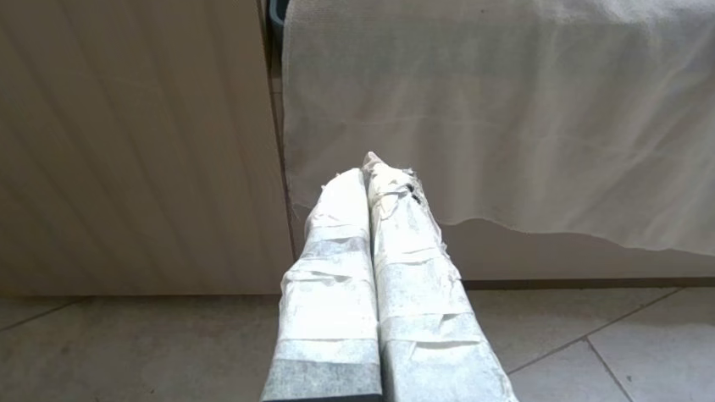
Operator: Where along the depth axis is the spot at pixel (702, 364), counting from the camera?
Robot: Roughly 69.9 cm.
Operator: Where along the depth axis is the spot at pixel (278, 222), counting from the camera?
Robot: Roughly 53.8 cm.
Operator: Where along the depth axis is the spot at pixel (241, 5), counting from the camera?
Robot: Roughly 32.5 cm.
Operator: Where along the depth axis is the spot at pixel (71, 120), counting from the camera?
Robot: Roughly 40.3 cm.
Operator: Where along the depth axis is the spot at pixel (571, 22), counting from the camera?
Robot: Roughly 37.1 cm.
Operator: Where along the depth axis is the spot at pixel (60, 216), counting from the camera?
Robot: Roughly 51.7 cm.
